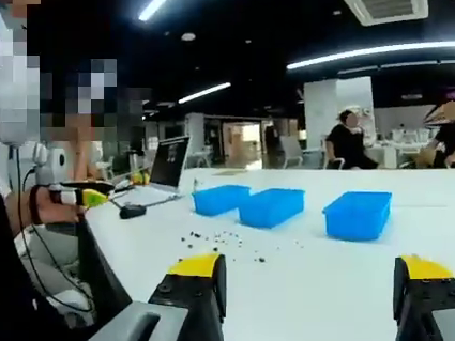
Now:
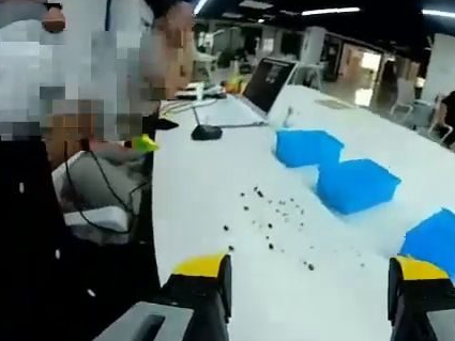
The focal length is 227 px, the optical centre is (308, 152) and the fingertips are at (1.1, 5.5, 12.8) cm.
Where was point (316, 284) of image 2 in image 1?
[272, 269]
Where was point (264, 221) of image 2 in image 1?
[209, 248]
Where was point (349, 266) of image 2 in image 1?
[293, 252]
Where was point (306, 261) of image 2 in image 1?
[255, 258]
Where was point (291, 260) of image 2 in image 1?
[243, 263]
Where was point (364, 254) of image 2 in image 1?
[301, 241]
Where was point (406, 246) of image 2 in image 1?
[327, 219]
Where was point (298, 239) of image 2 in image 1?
[242, 251]
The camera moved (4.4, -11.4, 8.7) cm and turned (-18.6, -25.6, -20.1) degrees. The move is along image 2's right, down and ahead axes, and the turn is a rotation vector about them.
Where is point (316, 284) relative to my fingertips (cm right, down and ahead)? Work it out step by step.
In image 1: (272, 269)
Lens distortion: too large to triangulate
Depth by eye ≈ 27.3 cm
Right of the camera ≈ 1.1 cm
Down from the camera ≈ 18.3 cm
Offset = (right, down, depth) - fingertips = (1.1, 18.3, 27.3) - (1.1, 5.5, 12.8) = (0.0, 12.8, 14.5) cm
Between the fingers? no
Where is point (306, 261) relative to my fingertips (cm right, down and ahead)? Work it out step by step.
In image 1: (255, 258)
Lens distortion: noticeable, but triangulation still works here
With the camera's turn undone = (255, 258) rotated by (18.6, 25.6, 20.1) degrees = (339, 172)
Shift in y = 172 - 261 = -89 px
Pixels from centre = 172 - 152 = 20 px
Depth = (focal length · move down - pixels from centre · move ahead) / shift = (227 · (-11.4) - 20 · 8.7) / (-89) = (-2587.8 - 174) / (-89) = -2761.8 / (-89) = 31.0 cm
Right of the camera ≈ -0.4 cm
Down from the camera ≈ 16.4 cm
Offset = (right, down, depth) - fingertips = (-0.4, 16.4, 31.0) - (1.1, 5.5, 12.8) = (-1.5, 10.9, 18.2) cm
Between the fingers? no
